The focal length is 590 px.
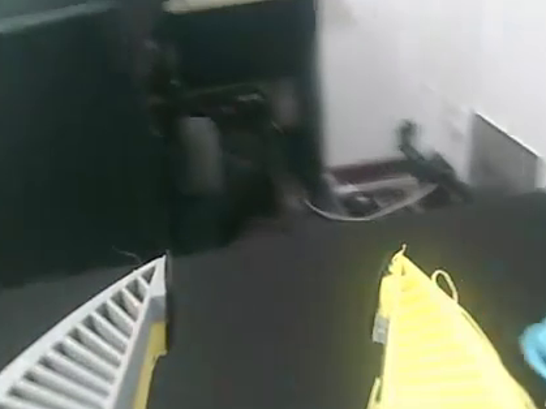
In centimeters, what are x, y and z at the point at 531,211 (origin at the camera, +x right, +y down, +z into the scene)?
(22.6, 0.6, 53.7)

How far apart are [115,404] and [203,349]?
34.3 centimetres

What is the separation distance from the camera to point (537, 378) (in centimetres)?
37.1

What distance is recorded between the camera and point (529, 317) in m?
0.42

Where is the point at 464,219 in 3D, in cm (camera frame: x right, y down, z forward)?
(16.9, 1.3, 53.8)

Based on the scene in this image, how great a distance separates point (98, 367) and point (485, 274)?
0.42m

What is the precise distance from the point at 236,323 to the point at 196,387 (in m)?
0.07

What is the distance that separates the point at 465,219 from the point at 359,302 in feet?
0.48

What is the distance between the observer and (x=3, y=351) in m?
0.44

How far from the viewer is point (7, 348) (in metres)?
0.45

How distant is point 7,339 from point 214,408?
18.9cm

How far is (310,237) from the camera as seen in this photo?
0.54m

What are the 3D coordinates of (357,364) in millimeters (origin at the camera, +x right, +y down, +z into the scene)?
(56, 106, 401)

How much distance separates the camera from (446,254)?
494 millimetres

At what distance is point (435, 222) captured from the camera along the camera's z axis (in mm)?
539

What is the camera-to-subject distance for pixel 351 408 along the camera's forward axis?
369 mm

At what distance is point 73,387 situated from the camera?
91mm
